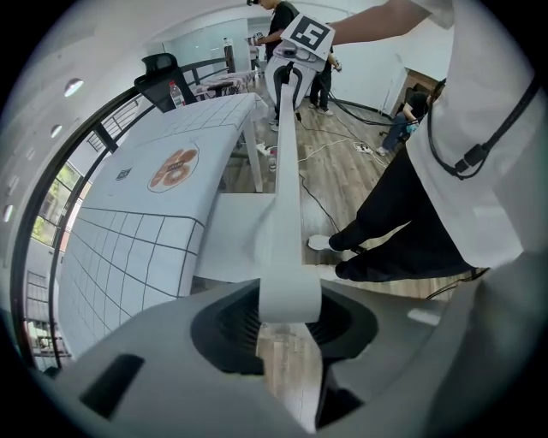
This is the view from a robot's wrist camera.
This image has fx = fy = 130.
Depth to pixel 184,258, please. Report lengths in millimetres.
About 159 millimetres.
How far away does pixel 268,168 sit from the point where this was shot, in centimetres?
About 128.5 centimetres.
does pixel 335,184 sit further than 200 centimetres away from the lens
No.
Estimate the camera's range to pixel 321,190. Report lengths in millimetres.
About 1158 millimetres.
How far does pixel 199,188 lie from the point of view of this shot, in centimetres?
About 21.4 centimetres.
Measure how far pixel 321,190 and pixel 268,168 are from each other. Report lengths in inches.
About 22.8 inches.
